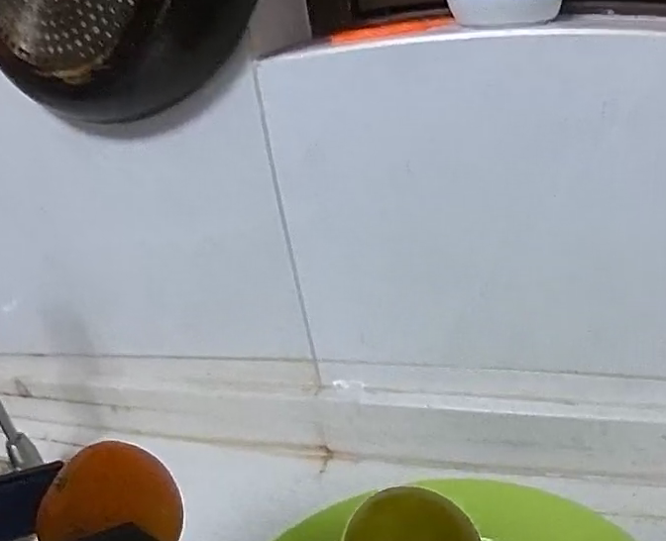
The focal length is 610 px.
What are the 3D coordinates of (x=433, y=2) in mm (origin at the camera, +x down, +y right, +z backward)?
(-156, 52, -324)

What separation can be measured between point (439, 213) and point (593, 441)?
152 mm

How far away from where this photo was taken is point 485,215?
29.8 centimetres

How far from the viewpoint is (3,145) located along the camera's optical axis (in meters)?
0.403

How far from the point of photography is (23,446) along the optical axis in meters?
0.397

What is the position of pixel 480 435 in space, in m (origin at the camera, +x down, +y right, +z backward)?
(0.094, 0.084, -0.335)

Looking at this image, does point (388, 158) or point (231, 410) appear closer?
point (388, 158)

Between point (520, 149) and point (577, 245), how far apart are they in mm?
55

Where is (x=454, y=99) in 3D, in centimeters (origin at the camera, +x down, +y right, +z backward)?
(-8.3, 5.5, -28.0)

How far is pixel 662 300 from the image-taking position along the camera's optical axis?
0.276 meters

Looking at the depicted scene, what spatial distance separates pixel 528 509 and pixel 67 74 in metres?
0.342

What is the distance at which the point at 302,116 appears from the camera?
0.313 metres

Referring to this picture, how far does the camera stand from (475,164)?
0.290 meters

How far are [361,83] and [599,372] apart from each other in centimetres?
19.6

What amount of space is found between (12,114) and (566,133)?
1.179ft

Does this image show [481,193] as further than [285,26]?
No

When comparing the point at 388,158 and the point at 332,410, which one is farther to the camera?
the point at 332,410

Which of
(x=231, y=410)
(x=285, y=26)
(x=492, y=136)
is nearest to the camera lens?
(x=492, y=136)

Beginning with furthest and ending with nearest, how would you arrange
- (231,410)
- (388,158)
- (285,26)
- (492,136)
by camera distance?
(231,410)
(285,26)
(388,158)
(492,136)

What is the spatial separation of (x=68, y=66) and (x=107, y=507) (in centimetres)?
26.0

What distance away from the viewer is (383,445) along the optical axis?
36.5 cm

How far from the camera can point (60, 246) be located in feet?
1.385

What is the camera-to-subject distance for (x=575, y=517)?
0.870 feet
